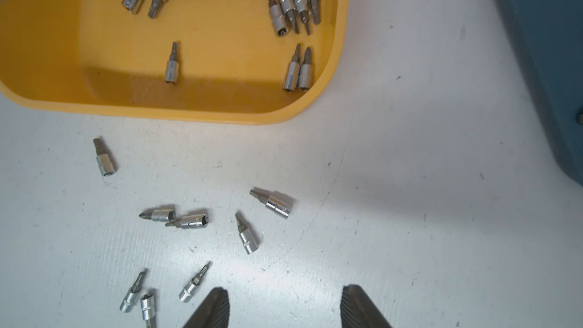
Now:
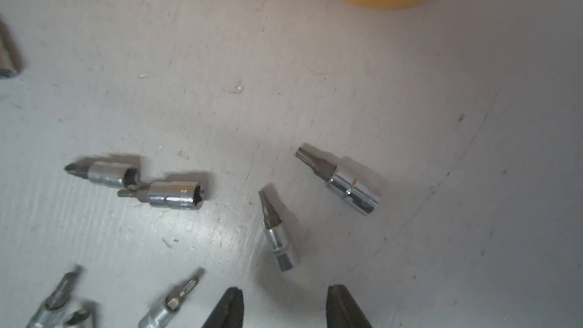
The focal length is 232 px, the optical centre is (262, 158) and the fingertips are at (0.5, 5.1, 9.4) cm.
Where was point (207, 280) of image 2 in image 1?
[213, 267]
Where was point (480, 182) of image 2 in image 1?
[346, 195]
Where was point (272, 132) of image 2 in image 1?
[238, 183]
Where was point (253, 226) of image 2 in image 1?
[234, 233]
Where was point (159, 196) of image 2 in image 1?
[186, 223]
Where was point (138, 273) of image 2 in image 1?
[177, 268]
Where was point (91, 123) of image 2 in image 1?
[150, 191]
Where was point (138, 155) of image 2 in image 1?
[174, 204]
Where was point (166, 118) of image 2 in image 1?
[186, 183]
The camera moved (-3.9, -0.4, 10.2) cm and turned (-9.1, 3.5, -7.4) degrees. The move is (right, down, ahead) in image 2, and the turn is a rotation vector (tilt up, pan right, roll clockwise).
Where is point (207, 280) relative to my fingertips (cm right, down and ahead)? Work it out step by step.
Match in image 1: (213, 267)
Lens distortion: small
Without the rotation = (213, 267) rotated by (9.1, -3.5, 7.4) degrees = (190, 219)
Shift in y = 219 - 280 = -61 px
Pixels from centre = 219 - 158 = 61 px
Depth = (focal length * move down - pixels from centre * move ahead) / shift = (232 * (-0.4) - 61 * 10.2) / (-61) = (-92.8 - 622.2) / (-61) = -715 / (-61) = 11.7 cm
Right of the camera: about -2.8 cm
Down from the camera: about 5.7 cm
Offset = (right, down, depth) - fingertips = (-2.8, 5.7, 11.7) - (0.5, 5.1, 9.4) = (-3.3, 0.6, 2.3) cm
Is that point where the fingertips would close? no
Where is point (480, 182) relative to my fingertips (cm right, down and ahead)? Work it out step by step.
Match in image 1: (346, 195)
Lens distortion: small
Without the rotation = (346, 195) rotated by (9.1, -3.5, 7.4) degrees = (326, 167)
Shift in x = 326 - 480 = -154 px
Pixels from centre = 326 - 262 = 64 px
Depth = (focal length * move right - pixels from centre * move ahead) / shift = (232 * (-3.9) - 64 * 10.2) / (-154) = (-904.8 - 652.8) / (-154) = -1557.6 / (-154) = 10.1 cm
Right of the camera = (x - centre x) * depth / focal length = (480 - 262) * 10.1 / 232 = 9.5 cm
Down from the camera = (y - centre y) * depth / focal length = (182 - 158) * 10.1 / 232 = 1.0 cm
Offset = (right, down, depth) - fingertips = (9.5, 1.0, 10.1) - (0.5, 5.1, 9.4) = (9.0, -4.1, 0.7) cm
Is that point where the fingertips would close? no
